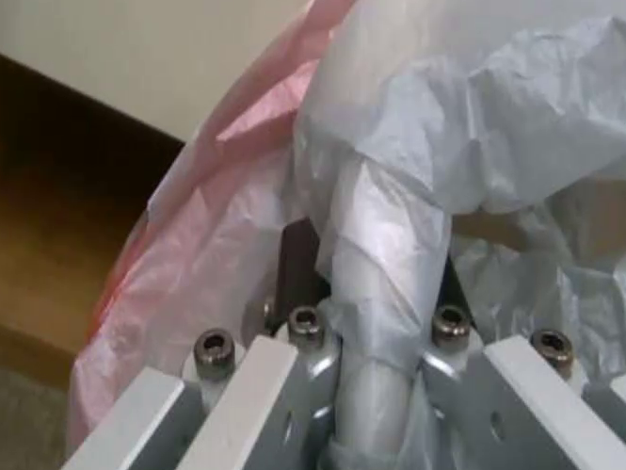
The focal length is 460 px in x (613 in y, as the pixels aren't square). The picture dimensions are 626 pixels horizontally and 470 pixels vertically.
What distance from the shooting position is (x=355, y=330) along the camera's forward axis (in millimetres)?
96

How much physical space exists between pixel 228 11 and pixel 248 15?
0.45 inches

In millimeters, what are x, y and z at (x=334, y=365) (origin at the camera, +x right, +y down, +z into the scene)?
(5, 21, 98)

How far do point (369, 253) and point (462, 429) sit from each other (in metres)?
0.033

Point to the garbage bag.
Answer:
(518,81)

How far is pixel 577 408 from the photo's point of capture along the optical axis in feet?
0.242

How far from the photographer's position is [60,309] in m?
0.441

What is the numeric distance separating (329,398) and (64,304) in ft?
1.385

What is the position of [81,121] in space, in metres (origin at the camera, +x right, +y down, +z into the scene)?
(-0.300, -0.110, 0.588)

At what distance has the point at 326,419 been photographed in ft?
0.329

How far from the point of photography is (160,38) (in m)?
0.271

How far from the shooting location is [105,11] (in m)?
0.266

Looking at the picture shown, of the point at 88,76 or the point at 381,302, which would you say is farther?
the point at 88,76

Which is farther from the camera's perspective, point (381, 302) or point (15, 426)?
point (15, 426)

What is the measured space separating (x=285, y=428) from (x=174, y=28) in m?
0.229

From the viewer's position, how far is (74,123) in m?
0.580

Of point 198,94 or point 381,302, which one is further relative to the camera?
point 198,94

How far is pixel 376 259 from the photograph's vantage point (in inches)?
3.82
